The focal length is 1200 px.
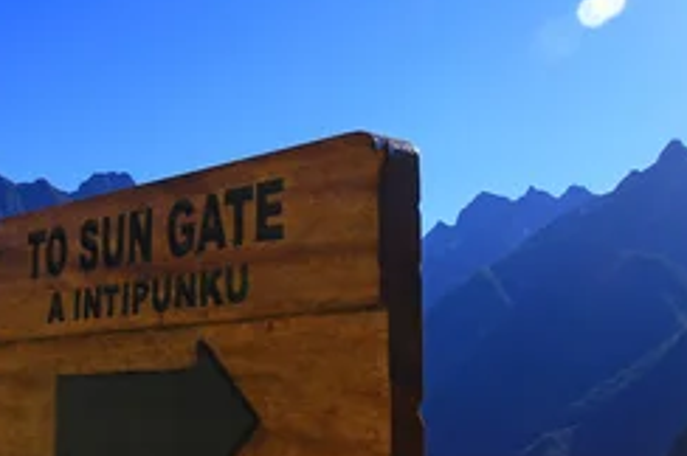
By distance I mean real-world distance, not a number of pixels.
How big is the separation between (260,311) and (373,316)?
0.28m

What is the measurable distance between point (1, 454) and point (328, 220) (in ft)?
4.04

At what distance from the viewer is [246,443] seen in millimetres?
2324

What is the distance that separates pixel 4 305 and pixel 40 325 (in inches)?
6.7

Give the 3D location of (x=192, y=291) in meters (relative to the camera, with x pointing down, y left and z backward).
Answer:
(0.13, 0.31, -2.49)

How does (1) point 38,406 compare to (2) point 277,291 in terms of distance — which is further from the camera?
(1) point 38,406

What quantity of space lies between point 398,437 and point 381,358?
140mm

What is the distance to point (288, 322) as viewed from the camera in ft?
7.51

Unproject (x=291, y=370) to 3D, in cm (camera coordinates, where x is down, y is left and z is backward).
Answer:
(27, 10, -227)

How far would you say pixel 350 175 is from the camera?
2.22 metres

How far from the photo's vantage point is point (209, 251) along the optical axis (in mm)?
2470

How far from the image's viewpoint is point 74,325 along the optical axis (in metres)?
2.79

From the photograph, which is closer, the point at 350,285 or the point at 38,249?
the point at 350,285

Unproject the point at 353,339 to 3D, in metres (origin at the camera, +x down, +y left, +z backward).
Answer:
(0.20, -0.02, -2.17)

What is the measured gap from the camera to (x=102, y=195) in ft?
8.83

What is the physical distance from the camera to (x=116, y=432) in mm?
2612

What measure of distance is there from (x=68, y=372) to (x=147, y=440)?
0.36m

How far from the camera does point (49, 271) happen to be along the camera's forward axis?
2.88 m

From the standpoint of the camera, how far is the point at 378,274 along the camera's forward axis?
214 cm

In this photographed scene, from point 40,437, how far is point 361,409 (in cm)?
105
